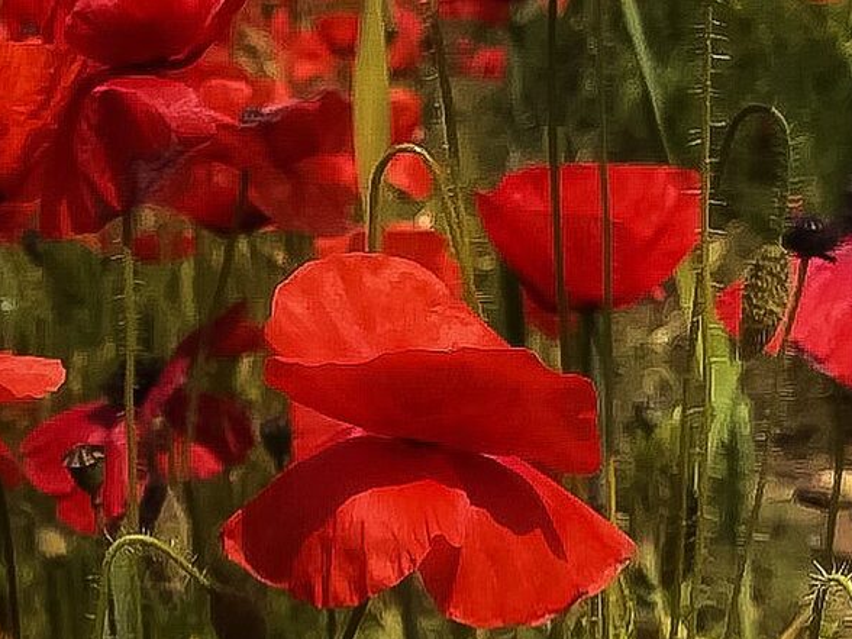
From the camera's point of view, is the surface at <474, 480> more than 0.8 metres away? nope
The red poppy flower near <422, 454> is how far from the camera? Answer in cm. around 40.4 centimetres
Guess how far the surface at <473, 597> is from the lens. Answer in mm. around 390 millimetres
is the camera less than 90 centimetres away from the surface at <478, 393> yep
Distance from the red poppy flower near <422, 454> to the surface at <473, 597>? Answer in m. around 0.026 metres
